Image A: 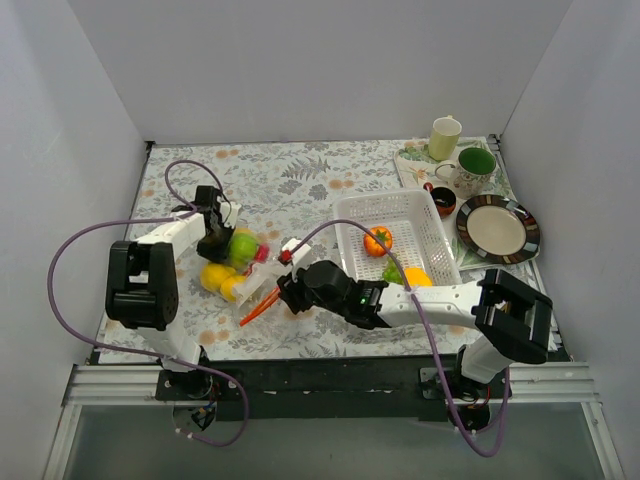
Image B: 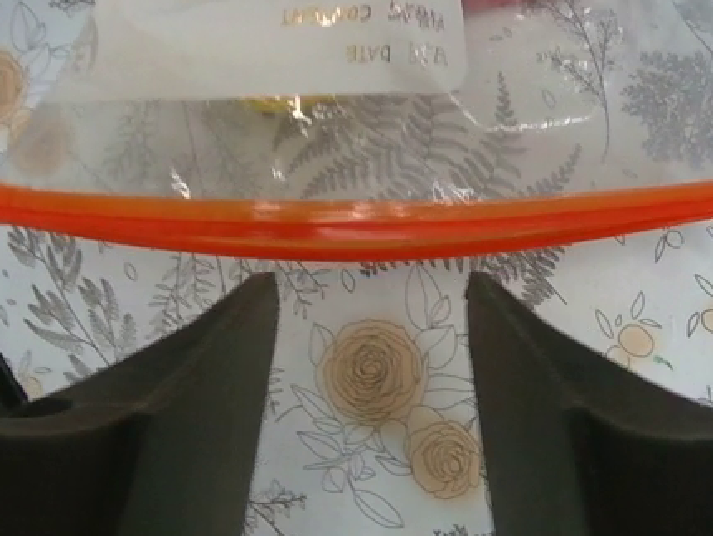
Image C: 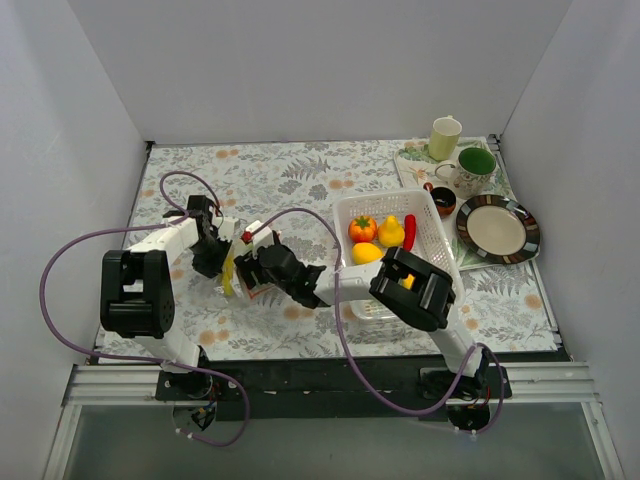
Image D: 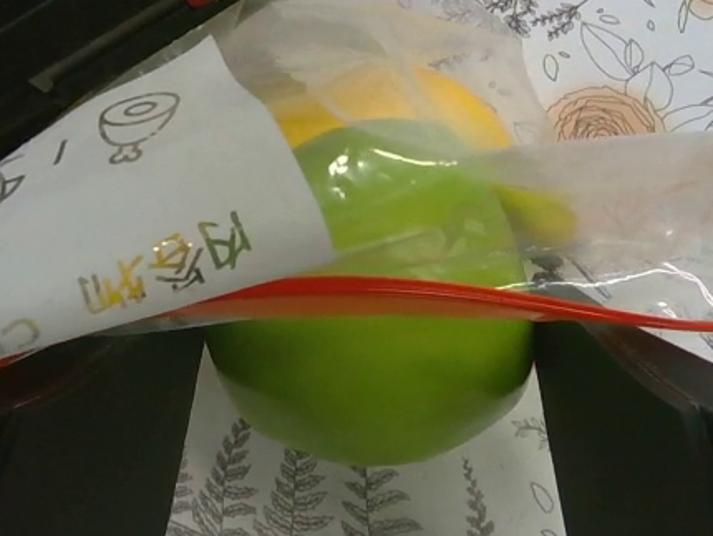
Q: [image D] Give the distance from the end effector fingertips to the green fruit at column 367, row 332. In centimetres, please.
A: roughly 3.4 cm
